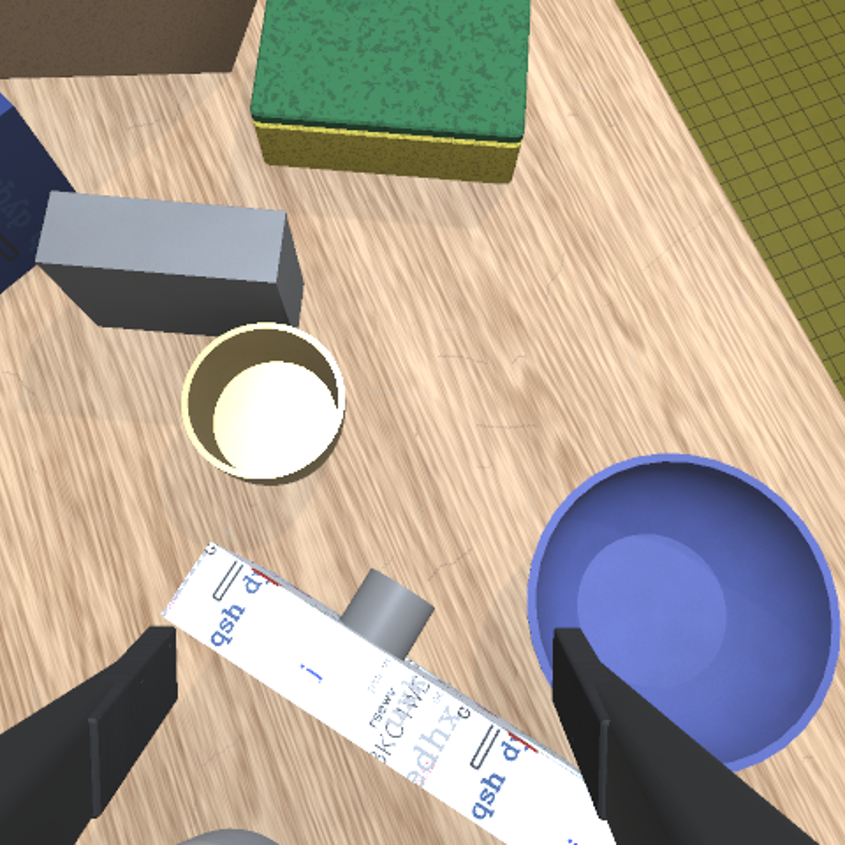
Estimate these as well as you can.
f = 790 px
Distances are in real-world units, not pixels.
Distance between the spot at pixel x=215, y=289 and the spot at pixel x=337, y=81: 10.4 cm
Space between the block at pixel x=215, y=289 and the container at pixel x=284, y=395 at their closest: 0.5 cm
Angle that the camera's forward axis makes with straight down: 15 deg
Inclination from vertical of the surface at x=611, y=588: 90 deg
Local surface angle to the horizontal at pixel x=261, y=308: 90 deg
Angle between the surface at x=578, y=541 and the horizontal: 45 deg
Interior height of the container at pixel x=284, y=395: 2.9 cm
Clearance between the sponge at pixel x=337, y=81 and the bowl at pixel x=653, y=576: 13.4 cm
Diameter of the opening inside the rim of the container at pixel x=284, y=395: 5.4 cm
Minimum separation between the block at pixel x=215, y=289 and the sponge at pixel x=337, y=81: 5.3 cm
